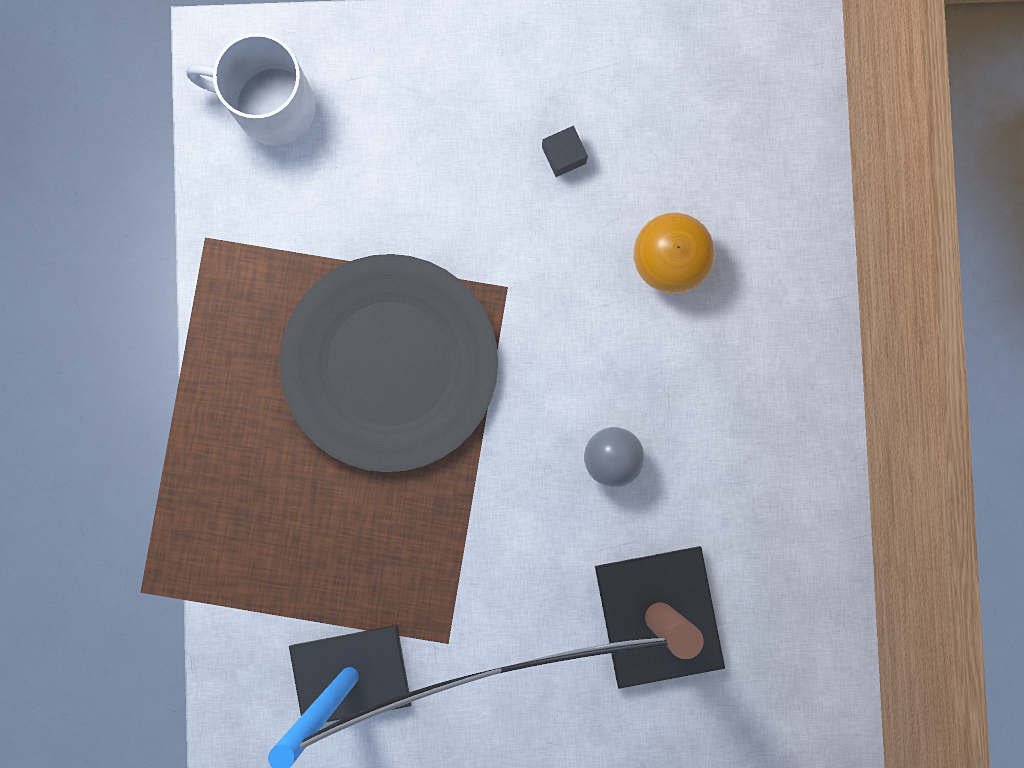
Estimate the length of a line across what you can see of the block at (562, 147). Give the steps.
Physical span: about 4.0 cm
Opposite edges: (556, 133), (572, 169)
Span in the image = sqrt((572 - 556)^2 + (169 - 133)^2) = 39 px
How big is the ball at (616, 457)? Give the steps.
Physical span: about 5.7 cm
Opposite edges: (584, 457), (644, 457)
Span in the image = 644 - 584 = 60 px
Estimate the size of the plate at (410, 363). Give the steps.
Physical span: about 21.5 cm
Opposite edges: (279, 363), (497, 363)
Span in the image = 497 - 279 = 218 px
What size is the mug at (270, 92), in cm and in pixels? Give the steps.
Physical span: about 11.5 cm
Opposite edges: (223, 48), (307, 128)
Span in the image = sqrt((307 - 223)^2 + (128 - 48)^2) = 116 px
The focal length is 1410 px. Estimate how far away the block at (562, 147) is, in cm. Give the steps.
Distance = focal length * physical span / span in the image = 1410 * 4.0 / 39 = 144.6 cm
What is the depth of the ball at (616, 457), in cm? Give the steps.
Distance = focal length * physical span / span in the image = 1410 * 5.7 / 60 = 133.9 cm
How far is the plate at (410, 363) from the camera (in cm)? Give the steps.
Distance = focal length * physical span / span in the image = 1410 * 21.5 / 218 = 139.1 cm
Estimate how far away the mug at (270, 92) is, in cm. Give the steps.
Distance = focal length * physical span / span in the image = 1410 * 11.5 / 116 = 139.8 cm
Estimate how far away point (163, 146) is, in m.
2.366
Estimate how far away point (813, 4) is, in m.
1.433
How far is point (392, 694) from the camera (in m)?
1.371
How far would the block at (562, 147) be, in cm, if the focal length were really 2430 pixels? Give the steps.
Distance = focal length * physical span / span in the image = 2430 * 4.0 / 39 = 249.2 cm
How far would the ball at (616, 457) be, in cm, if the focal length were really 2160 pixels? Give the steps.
Distance = focal length * physical span / span in the image = 2160 * 5.7 / 60 = 205.2 cm
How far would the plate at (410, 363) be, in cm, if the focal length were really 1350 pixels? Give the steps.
Distance = focal length * physical span / span in the image = 1350 * 21.5 / 218 = 133.1 cm
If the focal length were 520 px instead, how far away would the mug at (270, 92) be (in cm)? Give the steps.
Distance = focal length * physical span / span in the image = 520 * 11.5 / 116 = 51.6 cm
